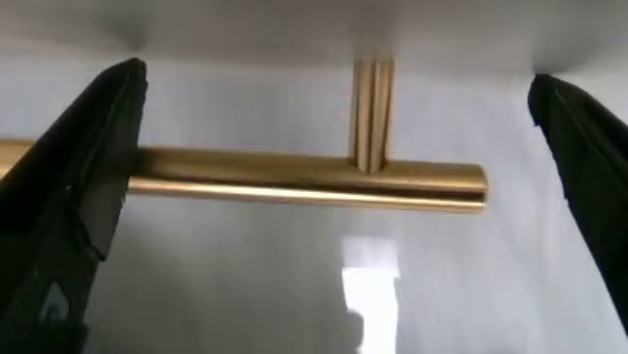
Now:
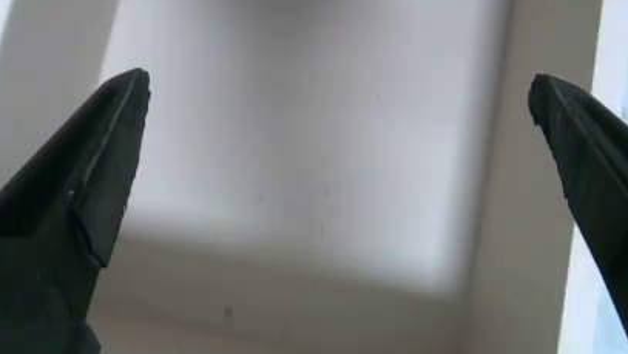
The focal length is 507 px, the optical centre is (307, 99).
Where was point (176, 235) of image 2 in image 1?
out of view
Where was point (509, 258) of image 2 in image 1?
out of view
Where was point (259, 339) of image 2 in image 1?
out of view
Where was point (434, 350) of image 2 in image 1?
out of view
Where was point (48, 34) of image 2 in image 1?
out of view
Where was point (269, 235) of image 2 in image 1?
out of view
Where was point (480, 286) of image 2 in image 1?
out of view
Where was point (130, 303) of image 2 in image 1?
out of view
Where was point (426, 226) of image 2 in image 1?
out of view
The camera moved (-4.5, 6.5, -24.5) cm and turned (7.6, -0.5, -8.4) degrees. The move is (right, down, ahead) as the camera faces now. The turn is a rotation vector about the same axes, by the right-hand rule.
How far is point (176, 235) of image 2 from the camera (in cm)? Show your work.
Same point in image 1: out of view, so can't triangulate
Depth by eye ≈ 39.9 cm
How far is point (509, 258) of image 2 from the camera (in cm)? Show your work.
Same point in image 1: out of view, so can't triangulate
Depth by eye ≈ 34.2 cm
